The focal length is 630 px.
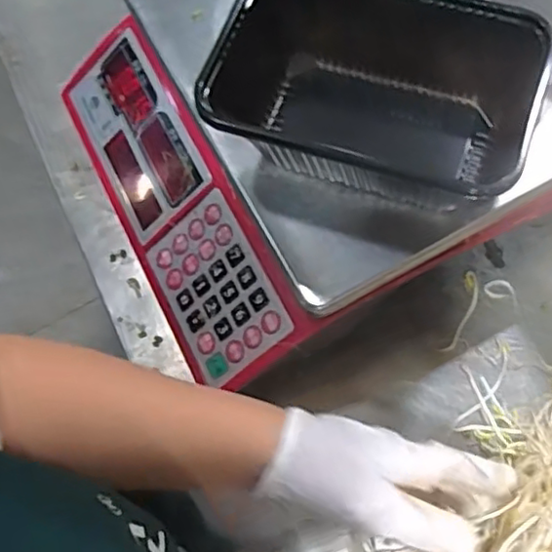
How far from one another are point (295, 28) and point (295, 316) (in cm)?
18.1

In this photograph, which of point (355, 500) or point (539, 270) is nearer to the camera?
point (355, 500)

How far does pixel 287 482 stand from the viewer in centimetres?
31.5

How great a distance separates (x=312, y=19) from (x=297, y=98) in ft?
0.16

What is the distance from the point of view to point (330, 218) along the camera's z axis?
388mm

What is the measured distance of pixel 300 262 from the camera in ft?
1.26

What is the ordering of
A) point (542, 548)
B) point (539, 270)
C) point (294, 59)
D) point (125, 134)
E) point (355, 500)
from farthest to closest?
point (125, 134) > point (539, 270) > point (294, 59) > point (542, 548) > point (355, 500)

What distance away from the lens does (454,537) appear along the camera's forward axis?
1.024 feet

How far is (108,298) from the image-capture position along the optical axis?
51.7cm

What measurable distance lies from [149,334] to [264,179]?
165 millimetres

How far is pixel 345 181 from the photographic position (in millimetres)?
391

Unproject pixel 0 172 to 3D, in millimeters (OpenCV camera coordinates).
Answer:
(-658, -250, 1670)

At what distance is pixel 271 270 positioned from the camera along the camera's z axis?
1.352 feet

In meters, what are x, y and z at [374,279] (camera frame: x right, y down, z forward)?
(0.060, 0.002, 0.375)

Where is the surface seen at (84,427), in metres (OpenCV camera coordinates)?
(-0.098, 0.080, 0.346)

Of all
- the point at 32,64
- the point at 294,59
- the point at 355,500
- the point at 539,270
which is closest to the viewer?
the point at 355,500

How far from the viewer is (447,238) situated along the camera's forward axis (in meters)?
0.37

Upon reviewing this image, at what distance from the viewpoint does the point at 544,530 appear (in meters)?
0.35

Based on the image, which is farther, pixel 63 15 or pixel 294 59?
pixel 63 15

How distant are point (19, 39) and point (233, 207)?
326 millimetres

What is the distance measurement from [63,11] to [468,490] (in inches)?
21.85

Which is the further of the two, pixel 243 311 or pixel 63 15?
pixel 63 15

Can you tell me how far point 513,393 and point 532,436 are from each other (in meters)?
0.03
